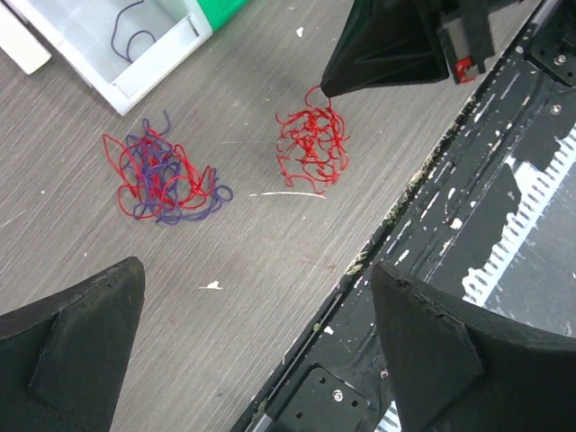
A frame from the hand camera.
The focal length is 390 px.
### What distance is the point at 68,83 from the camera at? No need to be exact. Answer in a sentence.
The depth is 15 inches.

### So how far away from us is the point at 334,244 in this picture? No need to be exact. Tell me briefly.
16 inches or so.

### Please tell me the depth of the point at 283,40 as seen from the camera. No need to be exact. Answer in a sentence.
The camera is 16 inches from the point at 283,40.

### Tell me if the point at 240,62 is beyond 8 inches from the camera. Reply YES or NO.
YES

